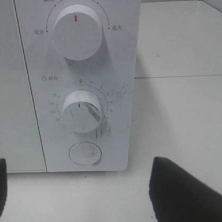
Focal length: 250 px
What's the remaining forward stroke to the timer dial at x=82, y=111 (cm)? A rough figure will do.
11 centimeters
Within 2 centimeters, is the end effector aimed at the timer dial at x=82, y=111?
yes
